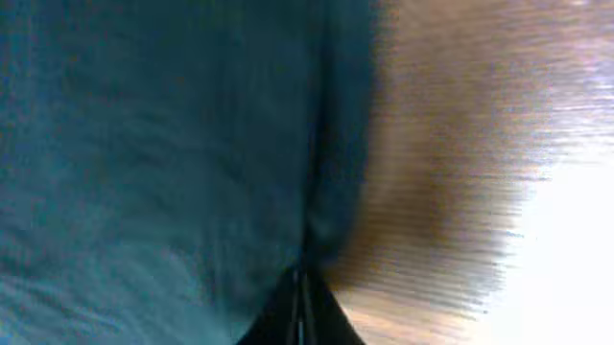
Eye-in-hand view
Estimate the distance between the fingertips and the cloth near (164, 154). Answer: 2.5 in.
